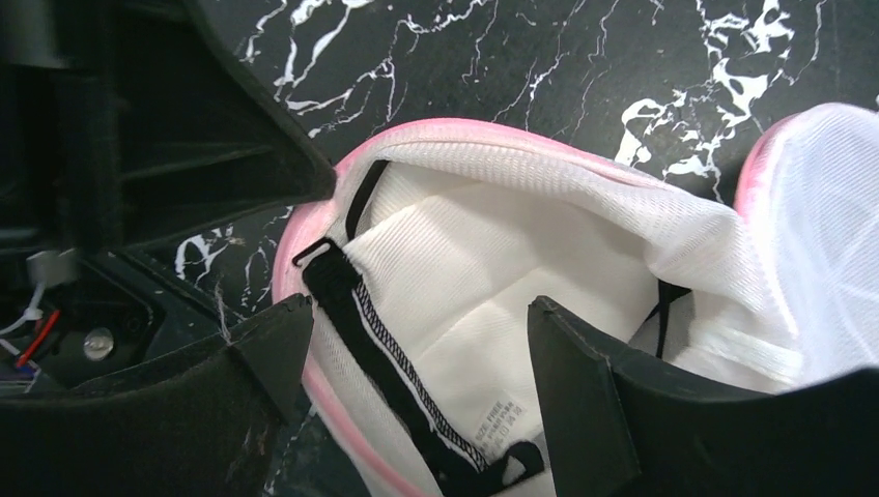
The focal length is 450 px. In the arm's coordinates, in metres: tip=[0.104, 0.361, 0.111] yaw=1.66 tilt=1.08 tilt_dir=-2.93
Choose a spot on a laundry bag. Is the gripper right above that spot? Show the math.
Laundry bag: at (477, 220)
Spot straight below the gripper: (443, 313)
Error right in the image ≈ 0.016 m
Error up in the image ≈ 0.038 m
Image right, in the arm's axes = (cos(yaw), sin(yaw)) = (cos(1.66), sin(1.66)) = (-0.089, 0.996)
Image up, in the arm's axes = (-sin(yaw), cos(yaw)) = (-0.996, -0.089)
Move = error right × image right + error up × image up = 0.016 × (-0.089, 0.996) + 0.038 × (-0.996, -0.089) = (-0.039, 0.013) m
New position = tip + move = (0.104, 0.361) + (-0.039, 0.013) = (0.065, 0.374) m
Length of the move = √((-0.039)² + 0.013²) = 0.041 m
Lined up (within 0.02 m)? 0.041 ≥ 0.02, so no
